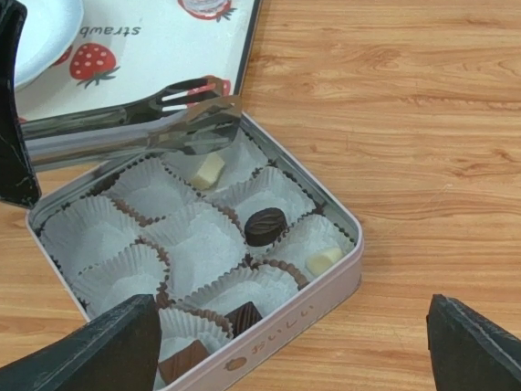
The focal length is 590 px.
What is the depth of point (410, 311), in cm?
42.7
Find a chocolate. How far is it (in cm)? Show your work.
Pixel: (267, 222)
Endpoints: (245, 237), (285, 217)
Size in the image = √((285 - 245)² + (237 - 217)²) = 45 px
Physical size ≈ 3.4 cm
Distance = focal length × physical size / size in the image = 590 × 3.4 / 45 = 44.6 cm
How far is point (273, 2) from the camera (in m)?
0.628
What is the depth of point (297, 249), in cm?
43.3
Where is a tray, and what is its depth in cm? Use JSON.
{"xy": [166, 46], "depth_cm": 59.2}
